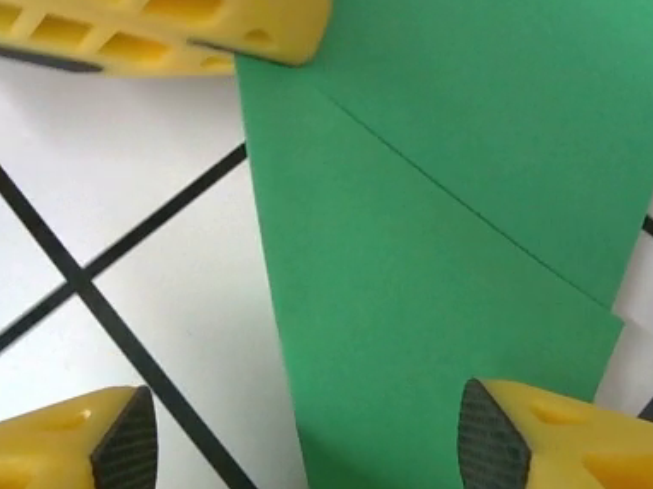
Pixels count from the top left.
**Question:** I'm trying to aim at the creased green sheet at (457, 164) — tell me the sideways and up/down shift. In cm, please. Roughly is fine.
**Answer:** right: 3 cm; up: 1 cm

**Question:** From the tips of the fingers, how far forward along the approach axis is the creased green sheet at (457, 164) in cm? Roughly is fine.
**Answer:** 6 cm

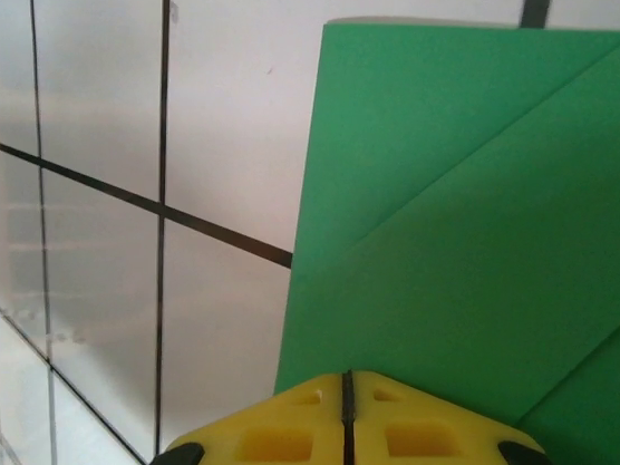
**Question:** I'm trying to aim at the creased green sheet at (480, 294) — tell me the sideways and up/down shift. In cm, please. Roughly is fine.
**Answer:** right: 2 cm; up: 3 cm

